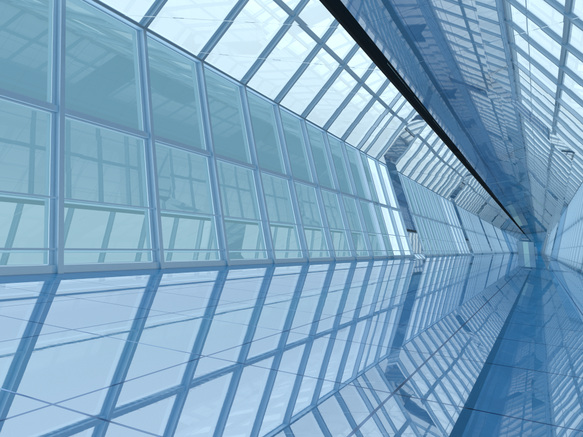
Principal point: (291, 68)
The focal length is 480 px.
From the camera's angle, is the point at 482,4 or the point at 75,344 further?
the point at 482,4

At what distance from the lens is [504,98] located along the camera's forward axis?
11.0 m

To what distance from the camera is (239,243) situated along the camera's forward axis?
119 ft

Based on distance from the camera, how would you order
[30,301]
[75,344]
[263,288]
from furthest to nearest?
1. [263,288]
2. [30,301]
3. [75,344]

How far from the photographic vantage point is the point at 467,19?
23.6ft

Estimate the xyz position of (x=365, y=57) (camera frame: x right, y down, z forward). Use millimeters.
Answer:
(1261, -182, 8246)

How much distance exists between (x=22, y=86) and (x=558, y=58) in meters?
56.7

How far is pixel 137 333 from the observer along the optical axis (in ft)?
9.86

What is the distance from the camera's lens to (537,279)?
11635 mm

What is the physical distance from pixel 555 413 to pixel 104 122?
24.0 ft

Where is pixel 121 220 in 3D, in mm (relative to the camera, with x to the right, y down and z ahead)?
(-15924, 14261, 45166)

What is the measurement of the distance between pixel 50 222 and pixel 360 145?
14.9m

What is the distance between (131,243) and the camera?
4370cm

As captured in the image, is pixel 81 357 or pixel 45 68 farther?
pixel 45 68

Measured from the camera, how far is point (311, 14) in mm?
6865

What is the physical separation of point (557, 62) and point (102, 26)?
52.6 meters

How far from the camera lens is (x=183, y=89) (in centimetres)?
4799

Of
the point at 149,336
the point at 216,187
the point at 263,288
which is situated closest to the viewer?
the point at 149,336

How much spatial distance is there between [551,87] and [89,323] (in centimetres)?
1039

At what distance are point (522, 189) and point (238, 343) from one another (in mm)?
28153

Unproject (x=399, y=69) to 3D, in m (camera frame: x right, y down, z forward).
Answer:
(1.94, 0.01, 8.67)

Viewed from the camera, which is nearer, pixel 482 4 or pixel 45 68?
pixel 482 4

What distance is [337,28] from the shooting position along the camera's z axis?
718 cm
